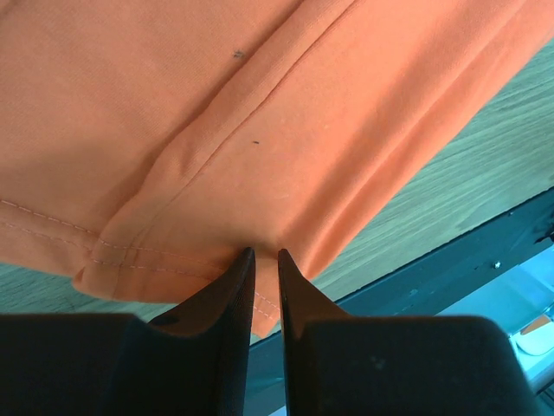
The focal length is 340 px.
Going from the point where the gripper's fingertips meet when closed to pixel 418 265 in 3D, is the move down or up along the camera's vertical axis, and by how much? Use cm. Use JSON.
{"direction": "down", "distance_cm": 2.3}

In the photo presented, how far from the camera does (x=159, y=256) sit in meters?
0.121

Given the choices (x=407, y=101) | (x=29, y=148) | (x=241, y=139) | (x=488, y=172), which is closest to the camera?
(x=29, y=148)

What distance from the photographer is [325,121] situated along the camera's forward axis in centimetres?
12.3

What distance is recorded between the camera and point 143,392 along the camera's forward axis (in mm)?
40

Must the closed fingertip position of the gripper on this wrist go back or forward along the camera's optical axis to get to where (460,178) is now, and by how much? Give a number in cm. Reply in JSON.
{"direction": "forward", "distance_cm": 5.9}

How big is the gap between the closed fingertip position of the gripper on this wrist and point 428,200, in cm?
11.7

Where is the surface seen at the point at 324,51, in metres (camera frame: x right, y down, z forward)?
(0.014, -0.050, 0.104)

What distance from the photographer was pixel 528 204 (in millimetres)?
302

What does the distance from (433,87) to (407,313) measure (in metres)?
0.243

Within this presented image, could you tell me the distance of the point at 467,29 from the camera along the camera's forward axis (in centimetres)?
12.2

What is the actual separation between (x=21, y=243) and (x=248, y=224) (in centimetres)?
7.3

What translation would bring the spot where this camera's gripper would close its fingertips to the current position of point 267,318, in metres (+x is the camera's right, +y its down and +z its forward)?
(0.000, 0.038, 0.032)

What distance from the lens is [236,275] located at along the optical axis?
109mm

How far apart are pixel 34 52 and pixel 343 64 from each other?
8.5 cm

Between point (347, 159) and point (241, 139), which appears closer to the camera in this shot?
point (241, 139)

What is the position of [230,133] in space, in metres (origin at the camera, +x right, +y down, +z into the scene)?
(-0.015, -0.024, 0.105)

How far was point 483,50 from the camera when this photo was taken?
0.133m

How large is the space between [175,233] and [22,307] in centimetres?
5.8

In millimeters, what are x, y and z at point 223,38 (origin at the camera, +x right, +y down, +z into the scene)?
(-15, -47, 91)

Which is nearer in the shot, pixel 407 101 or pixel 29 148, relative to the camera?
pixel 29 148

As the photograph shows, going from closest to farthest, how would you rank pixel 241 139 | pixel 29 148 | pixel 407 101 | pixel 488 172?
pixel 29 148 < pixel 241 139 < pixel 407 101 < pixel 488 172

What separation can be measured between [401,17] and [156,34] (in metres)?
0.079

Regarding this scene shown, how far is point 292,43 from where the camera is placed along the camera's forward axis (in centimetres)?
9.7

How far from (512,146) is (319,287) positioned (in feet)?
0.502

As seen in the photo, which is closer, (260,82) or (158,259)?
(260,82)

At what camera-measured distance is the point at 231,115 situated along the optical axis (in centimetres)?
10.2
